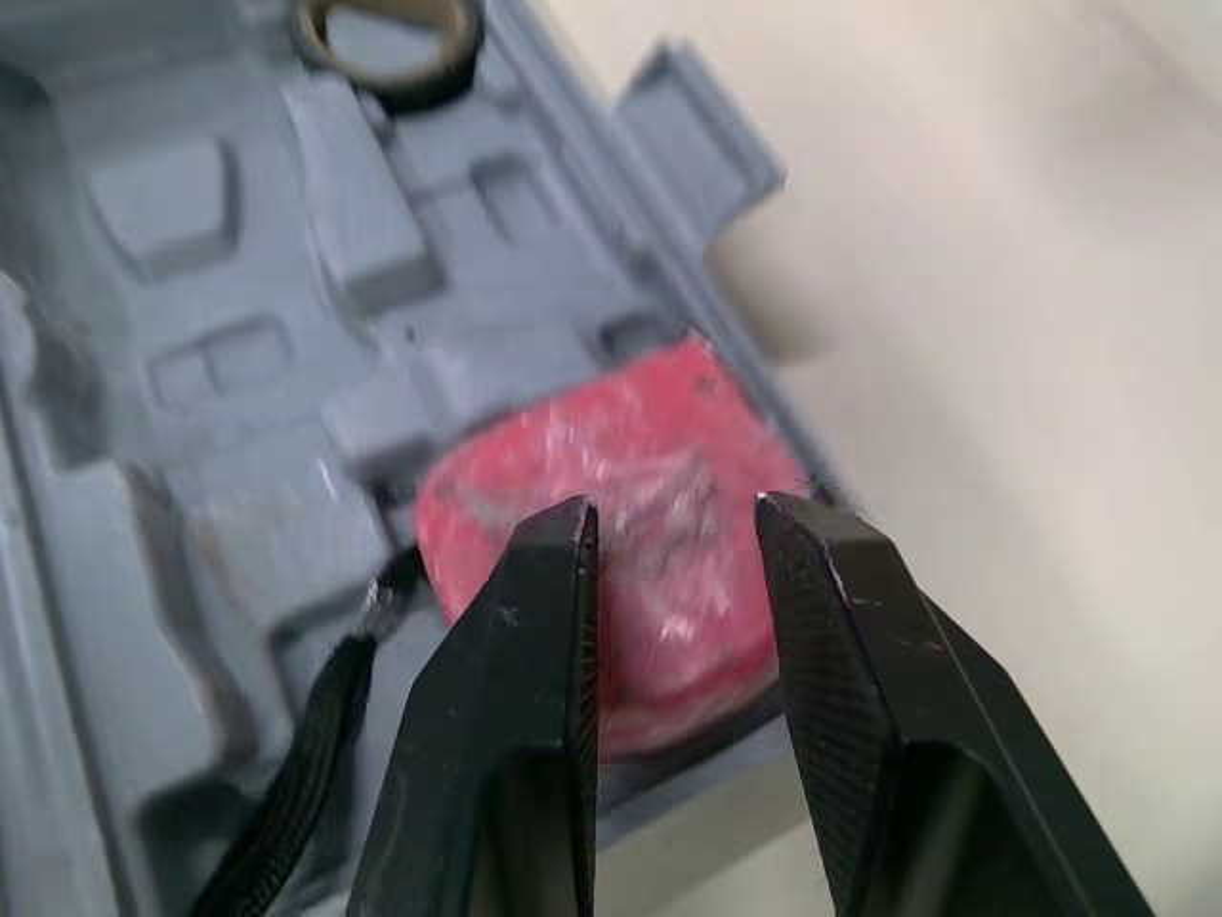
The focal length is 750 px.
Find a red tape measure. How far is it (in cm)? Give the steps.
Position in the image: (632, 507)
Endpoints: (541, 403), (723, 718)
Apparent size = √((723 − 541)² + (718 − 403)²) = 364 px
Real size ≈ 5.6 cm
Depth = focal length × real size ÷ apparent size = 750 × 5.6 ÷ 364 = 11.5 cm
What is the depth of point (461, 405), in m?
0.130
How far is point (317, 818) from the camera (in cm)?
10.8
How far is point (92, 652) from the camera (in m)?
0.106
